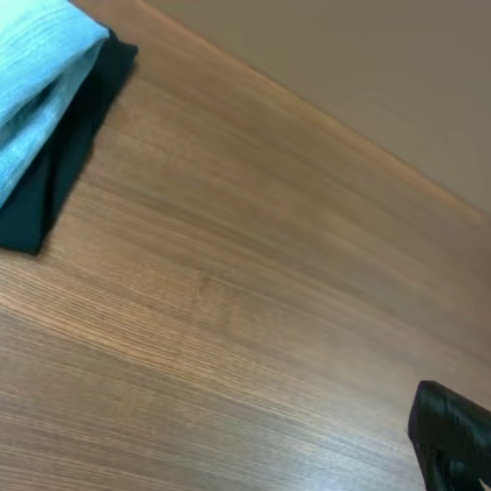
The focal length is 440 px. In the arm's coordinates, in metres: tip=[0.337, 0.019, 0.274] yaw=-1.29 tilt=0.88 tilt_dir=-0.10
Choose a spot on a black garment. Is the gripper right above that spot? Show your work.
Black garment: at (25, 218)
Where the gripper would land: (45, 401)
Error right in the image ~ -0.035 m
Error up in the image ~ 0.138 m
Image right, in the arm's axes = (cos(yaw), sin(yaw)) = (cos(-1.29), sin(-1.29)) = (0.277, -0.961)
Image up, in the arm's axes = (-sin(yaw), cos(yaw)) = (0.961, 0.277)
Move = error right * image right + error up * image up = -0.035 * (0.277, -0.961) + 0.138 * (0.961, 0.277) = (0.123, 0.072) m
Target = tip + move = (0.337, 0.019) + (0.123, 0.072) = (0.460, 0.091) m
Distance to move = sqrt(0.123**2 + 0.072**2) = 0.143 m
Lined up (within 0.02 m)? 0.143 >= 0.02, so no
